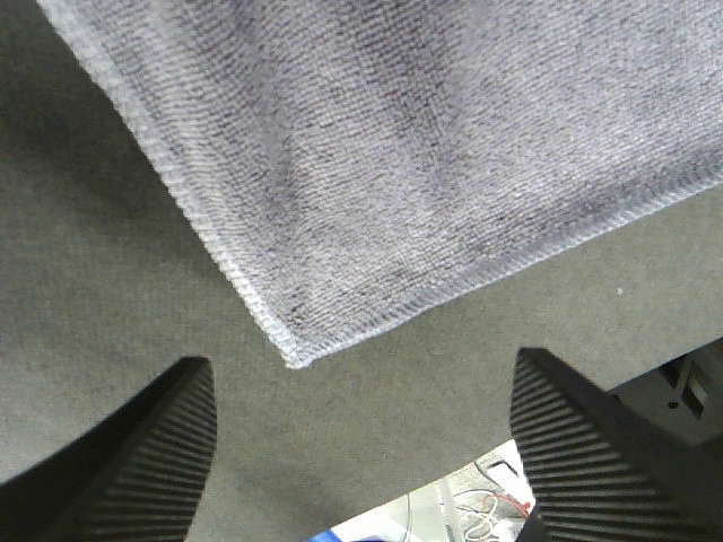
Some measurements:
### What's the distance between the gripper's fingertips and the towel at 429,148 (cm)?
About 5.9cm.

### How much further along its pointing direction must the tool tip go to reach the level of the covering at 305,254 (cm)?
About 3.7cm.

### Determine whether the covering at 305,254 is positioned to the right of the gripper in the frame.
No.

